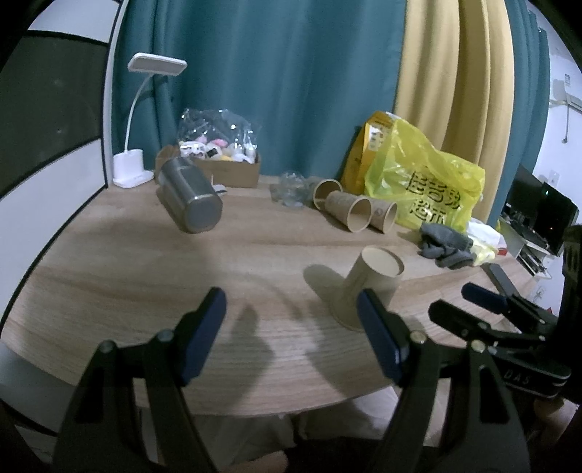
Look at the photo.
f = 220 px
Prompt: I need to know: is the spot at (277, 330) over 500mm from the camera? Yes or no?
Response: No

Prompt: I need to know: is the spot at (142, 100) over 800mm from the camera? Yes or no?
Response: No

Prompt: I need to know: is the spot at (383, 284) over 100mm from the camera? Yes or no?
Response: Yes

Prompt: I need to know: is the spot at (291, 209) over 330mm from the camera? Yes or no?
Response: Yes

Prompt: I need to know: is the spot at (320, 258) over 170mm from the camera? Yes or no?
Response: Yes

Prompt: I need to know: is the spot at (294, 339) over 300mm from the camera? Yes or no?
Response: No

